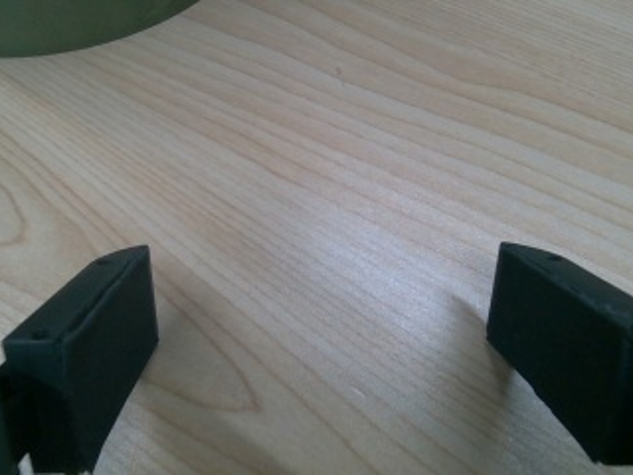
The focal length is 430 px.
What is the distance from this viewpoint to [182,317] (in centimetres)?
10.1

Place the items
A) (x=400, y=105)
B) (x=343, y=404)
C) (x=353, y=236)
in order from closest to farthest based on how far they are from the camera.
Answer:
(x=343, y=404) < (x=353, y=236) < (x=400, y=105)

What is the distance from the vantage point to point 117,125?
0.426 feet

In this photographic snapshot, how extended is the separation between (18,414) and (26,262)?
0.064 metres

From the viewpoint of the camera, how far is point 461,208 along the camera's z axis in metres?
0.122

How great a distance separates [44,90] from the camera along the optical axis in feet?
0.444

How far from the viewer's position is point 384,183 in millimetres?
125

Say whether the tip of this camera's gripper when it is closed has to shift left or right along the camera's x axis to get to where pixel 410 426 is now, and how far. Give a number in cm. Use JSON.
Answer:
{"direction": "right", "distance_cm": 1.9}

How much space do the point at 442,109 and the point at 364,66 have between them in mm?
31

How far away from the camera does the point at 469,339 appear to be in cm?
10.4

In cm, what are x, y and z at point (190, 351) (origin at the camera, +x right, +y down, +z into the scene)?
(-2.9, 2.6, 9.7)

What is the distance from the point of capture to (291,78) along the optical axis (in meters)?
0.144

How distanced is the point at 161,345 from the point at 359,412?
0.047m

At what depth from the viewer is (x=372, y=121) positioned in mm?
137

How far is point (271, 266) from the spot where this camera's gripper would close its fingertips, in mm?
13

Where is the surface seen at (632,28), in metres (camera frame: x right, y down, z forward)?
(0.117, -0.077, 0.167)

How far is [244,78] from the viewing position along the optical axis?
143 millimetres

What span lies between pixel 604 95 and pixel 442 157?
0.065 meters

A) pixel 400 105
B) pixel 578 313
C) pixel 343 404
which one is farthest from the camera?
pixel 400 105

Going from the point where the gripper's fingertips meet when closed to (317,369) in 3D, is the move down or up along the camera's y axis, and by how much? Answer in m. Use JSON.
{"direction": "down", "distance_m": 0.023}

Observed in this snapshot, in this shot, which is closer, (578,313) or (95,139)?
(578,313)

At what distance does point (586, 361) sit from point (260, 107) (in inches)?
4.30

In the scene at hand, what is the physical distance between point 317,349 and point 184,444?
0.114 ft

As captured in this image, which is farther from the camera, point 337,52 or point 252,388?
point 337,52

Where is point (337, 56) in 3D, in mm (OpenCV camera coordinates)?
(7, -63, 151)

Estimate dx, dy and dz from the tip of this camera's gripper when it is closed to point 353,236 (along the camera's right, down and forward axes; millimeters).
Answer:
(8, -7, 3)
